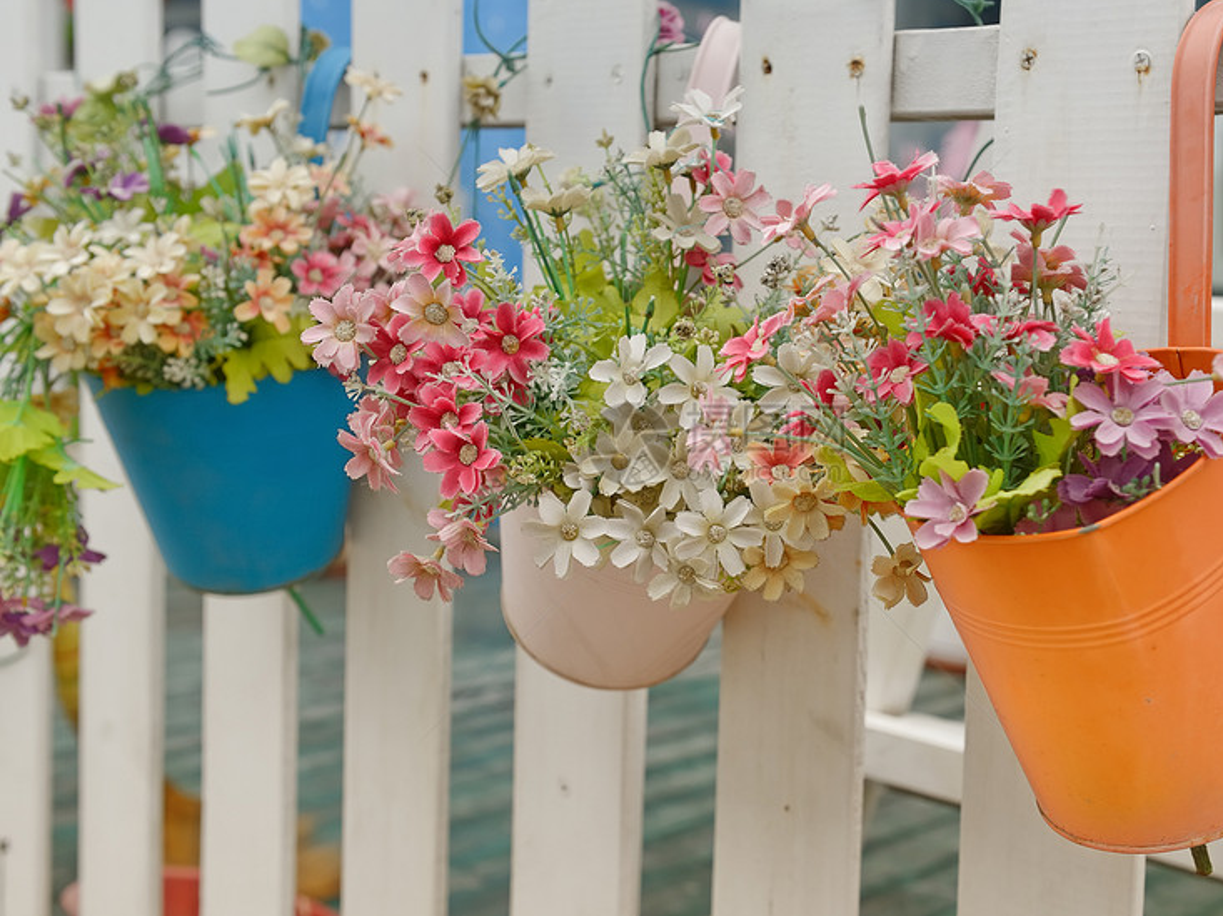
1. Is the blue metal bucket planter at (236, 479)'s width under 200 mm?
yes
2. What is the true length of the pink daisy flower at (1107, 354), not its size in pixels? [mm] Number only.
24
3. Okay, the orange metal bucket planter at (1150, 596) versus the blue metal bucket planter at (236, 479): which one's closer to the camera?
orange metal bucket planter
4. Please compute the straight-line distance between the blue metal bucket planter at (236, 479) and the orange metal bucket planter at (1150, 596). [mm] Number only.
395
